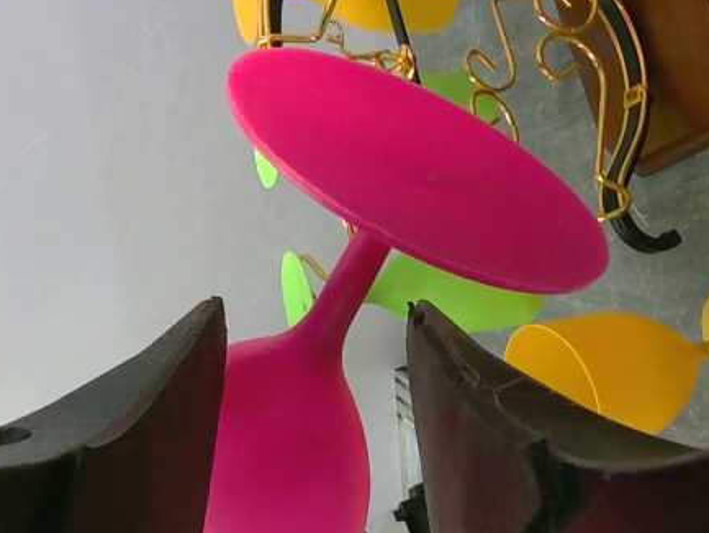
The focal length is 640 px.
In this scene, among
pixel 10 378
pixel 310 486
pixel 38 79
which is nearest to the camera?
pixel 310 486

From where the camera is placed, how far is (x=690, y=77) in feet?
1.389

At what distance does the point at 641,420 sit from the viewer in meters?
0.350

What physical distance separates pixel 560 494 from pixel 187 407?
0.065 m

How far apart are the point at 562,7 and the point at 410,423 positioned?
0.654m

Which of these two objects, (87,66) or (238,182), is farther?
(238,182)

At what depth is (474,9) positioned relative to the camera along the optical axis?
65.6cm

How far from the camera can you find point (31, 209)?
75.9cm

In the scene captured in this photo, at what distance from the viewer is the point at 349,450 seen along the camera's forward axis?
16.3cm

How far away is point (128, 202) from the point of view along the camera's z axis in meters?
0.801

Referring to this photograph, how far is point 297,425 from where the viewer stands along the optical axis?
15.3 centimetres

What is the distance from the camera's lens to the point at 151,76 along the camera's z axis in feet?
2.568

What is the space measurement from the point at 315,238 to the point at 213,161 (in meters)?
0.179

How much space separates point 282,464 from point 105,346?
74.3 cm

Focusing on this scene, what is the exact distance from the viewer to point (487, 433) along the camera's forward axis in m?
0.081

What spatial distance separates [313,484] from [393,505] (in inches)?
37.26

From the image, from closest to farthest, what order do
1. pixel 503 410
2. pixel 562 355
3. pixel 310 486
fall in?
pixel 503 410 → pixel 310 486 → pixel 562 355

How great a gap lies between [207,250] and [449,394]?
2.559ft

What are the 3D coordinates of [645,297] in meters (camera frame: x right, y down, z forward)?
(0.228, 0.024, 0.512)

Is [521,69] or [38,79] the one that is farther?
[38,79]

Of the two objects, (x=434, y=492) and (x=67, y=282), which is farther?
(x=67, y=282)

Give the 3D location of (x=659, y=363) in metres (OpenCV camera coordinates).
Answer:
(0.167, 0.053, 0.360)

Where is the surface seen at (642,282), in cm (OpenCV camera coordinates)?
(22.6, 1.3, 51.3)
